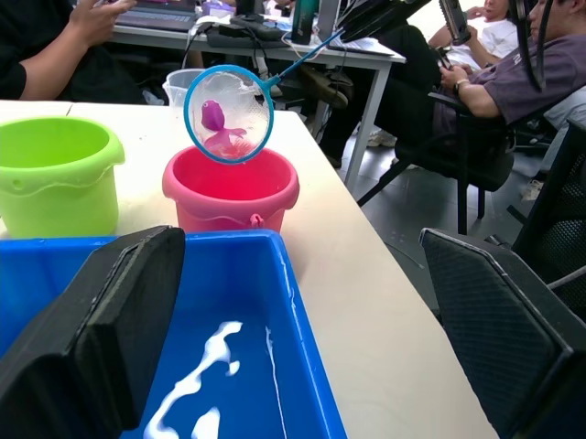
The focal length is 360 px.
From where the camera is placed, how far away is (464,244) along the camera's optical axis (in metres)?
0.077

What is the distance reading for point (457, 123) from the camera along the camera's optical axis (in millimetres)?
1067

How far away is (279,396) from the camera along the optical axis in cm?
22.0

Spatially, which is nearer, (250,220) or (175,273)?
(175,273)

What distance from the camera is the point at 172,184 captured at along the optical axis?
30.4cm

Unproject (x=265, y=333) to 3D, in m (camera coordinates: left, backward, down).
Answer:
(0.020, -0.256, 0.082)

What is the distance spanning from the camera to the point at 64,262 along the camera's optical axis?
243 millimetres

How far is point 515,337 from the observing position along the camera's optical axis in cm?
6.3

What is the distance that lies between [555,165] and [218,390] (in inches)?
20.52

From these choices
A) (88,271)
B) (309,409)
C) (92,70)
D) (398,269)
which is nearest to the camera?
(88,271)

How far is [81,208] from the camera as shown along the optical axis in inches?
11.52

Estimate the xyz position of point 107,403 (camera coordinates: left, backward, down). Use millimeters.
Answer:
(31, -60, 31)

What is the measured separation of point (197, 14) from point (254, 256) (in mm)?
1153

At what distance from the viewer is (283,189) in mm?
311

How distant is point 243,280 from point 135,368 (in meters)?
0.199

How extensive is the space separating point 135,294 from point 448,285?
0.067 meters

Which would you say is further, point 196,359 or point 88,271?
point 196,359

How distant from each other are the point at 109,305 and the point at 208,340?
206 millimetres

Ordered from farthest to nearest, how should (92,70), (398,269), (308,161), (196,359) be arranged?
(92,70)
(308,161)
(398,269)
(196,359)

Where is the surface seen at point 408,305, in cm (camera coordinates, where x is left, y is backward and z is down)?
(-10.7, -33.1, 8.0)

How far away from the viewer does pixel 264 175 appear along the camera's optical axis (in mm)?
364

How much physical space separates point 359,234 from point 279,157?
13.3 centimetres
